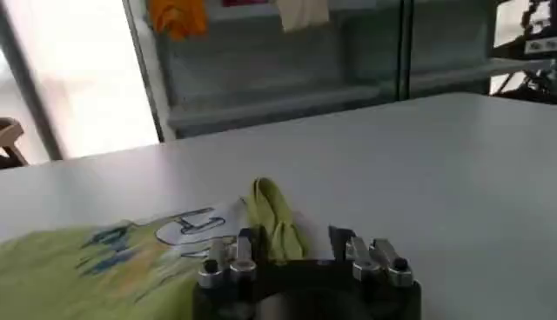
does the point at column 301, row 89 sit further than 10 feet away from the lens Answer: No.
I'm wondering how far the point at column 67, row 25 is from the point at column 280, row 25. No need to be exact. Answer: Approximately 3 feet.
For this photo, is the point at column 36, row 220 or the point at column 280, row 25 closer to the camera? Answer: The point at column 36, row 220.
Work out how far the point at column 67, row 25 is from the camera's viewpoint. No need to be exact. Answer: Approximately 5 feet.
